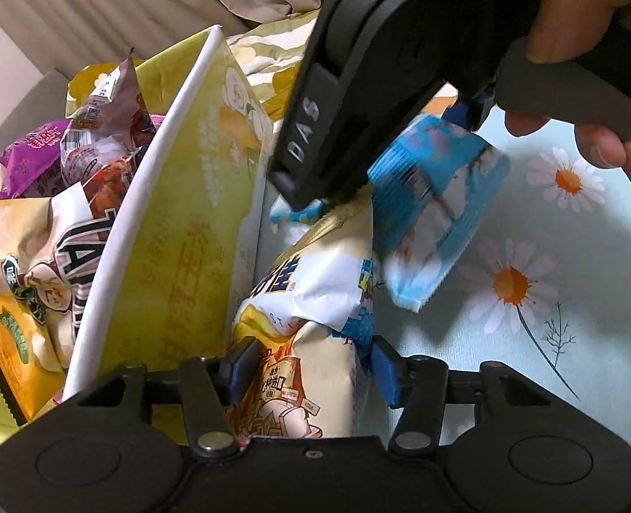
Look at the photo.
| estimated depth of the yellow packet at 316,316 | 12.1 centimeters |
| the spot at 300,304 z-depth | 12.3 centimeters |
| camera-to-spot at 162,215 distance | 12.7 centimeters |
| closest between the spot at 225,228 and the spot at 154,227 | the spot at 154,227 |
| sensor-to-spot at 192,222 distance | 15.0 centimeters |
| the spot at 185,141 z distance from camera | 14.6 centimeters |
